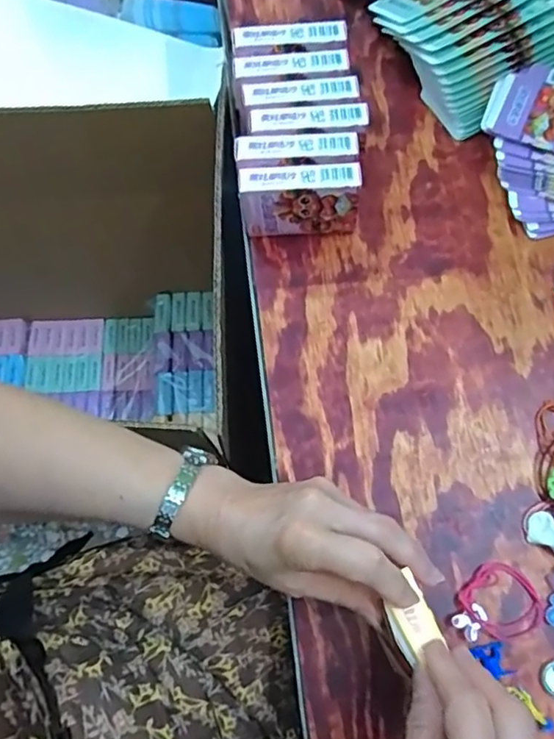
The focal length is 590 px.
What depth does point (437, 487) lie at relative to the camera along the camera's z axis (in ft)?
1.43

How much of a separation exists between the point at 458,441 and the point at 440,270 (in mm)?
146

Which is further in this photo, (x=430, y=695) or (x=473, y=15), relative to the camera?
(x=473, y=15)

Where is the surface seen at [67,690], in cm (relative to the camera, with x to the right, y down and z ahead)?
(-11.8, 18.3, 33.8)

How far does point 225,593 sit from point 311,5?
54.7cm

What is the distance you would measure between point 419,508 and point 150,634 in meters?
0.21

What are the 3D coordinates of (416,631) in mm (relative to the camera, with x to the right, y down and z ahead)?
(79, 147, 323)

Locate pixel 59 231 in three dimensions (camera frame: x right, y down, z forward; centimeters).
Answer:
(-27.4, -17.4, 77.4)

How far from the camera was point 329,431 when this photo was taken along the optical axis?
456 millimetres

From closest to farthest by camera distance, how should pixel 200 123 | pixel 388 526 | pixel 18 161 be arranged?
pixel 388 526, pixel 200 123, pixel 18 161

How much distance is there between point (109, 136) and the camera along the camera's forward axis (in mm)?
570

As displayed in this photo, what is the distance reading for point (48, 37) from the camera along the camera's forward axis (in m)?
0.81

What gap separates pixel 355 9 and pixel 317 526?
497 mm

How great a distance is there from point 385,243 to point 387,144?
10.0cm

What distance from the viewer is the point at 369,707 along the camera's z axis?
39.6 centimetres

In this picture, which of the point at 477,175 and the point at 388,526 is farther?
the point at 477,175

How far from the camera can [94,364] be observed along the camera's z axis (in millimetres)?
1038

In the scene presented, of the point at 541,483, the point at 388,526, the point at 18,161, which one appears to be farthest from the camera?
the point at 18,161

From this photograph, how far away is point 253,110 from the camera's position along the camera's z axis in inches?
18.31

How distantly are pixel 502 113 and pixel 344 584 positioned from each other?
403 millimetres

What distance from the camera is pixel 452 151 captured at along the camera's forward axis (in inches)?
20.63

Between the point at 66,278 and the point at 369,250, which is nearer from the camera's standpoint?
the point at 369,250

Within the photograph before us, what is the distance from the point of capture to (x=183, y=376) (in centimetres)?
91.6
